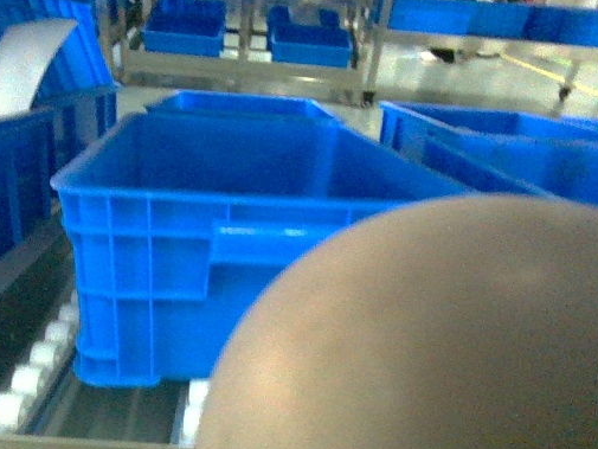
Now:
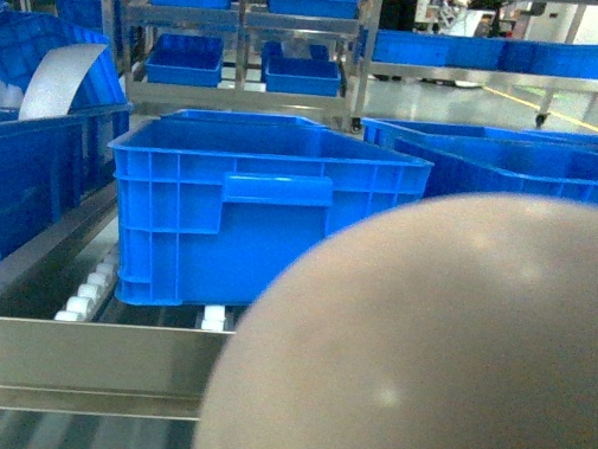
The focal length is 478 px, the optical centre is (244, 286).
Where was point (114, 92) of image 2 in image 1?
[96, 72]
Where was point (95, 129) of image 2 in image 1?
[72, 121]
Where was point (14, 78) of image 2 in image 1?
out of view
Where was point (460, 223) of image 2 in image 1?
on the gripper
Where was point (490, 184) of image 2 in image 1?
hidden
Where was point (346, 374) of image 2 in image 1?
on the gripper
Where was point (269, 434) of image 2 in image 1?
moved
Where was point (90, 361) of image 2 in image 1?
out of view
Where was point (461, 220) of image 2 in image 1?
on the gripper
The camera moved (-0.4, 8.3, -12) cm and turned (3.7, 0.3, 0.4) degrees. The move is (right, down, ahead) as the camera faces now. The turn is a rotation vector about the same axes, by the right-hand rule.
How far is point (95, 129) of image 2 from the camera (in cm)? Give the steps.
In image 1: (72, 121)
Lens distortion: small
Corrected for the turn = (72, 121) rotated by (-3.7, -0.3, -0.4) degrees = (72, 156)
Shift in y = 156 - 129 = 27 px
Pixels from centre = 156 - 286 = -130 px
Depth = (focal length * move down - pixels from centre * move ahead) / shift = (478 * 8.3 - (-130) * (-12)) / 27 = (3967.4 - 1560) / 27 = 2407.4 / 27 = 89.2 cm
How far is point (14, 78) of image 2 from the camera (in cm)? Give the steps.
In image 1: out of view, so can't triangulate
Estimated depth ≈ 83.1 cm
